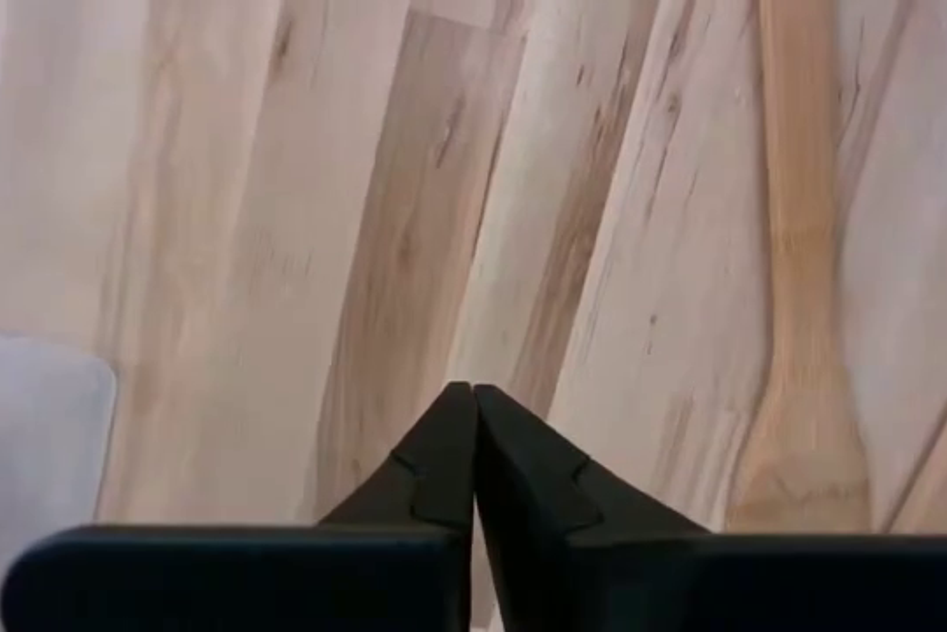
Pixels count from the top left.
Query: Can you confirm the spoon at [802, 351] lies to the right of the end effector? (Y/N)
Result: Y
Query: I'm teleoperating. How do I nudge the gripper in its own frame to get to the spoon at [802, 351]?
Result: 145 millimetres to the right, then 34 millimetres down, then 115 millimetres forward
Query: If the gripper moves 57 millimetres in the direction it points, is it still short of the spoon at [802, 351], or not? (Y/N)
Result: Y
